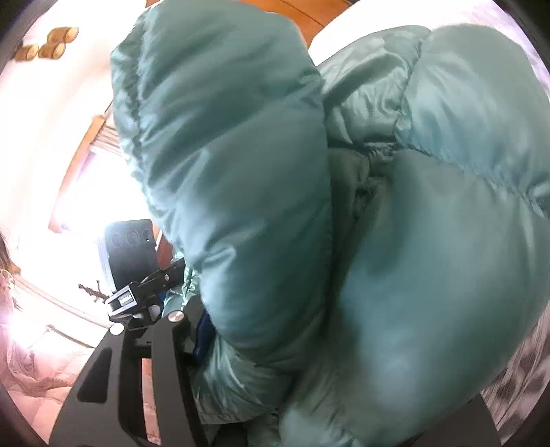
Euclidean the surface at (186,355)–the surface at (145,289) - 0.101 m
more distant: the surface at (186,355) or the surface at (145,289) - the surface at (145,289)
